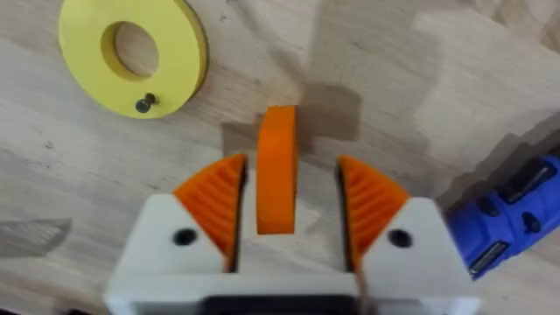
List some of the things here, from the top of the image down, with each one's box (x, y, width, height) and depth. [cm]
yellow ring: [59, 0, 148, 118]; 19.8 cm
small dark screw: [136, 93, 22, 20]; 20.5 cm
orange rectangular block: [256, 106, 42, 128]; 17.2 cm
blue toy car: [448, 155, 112, 124]; 21.7 cm
small dark screw: [172, 228, 26, 18]; 9.3 cm
small dark screw: [388, 229, 25, 19]; 9.3 cm

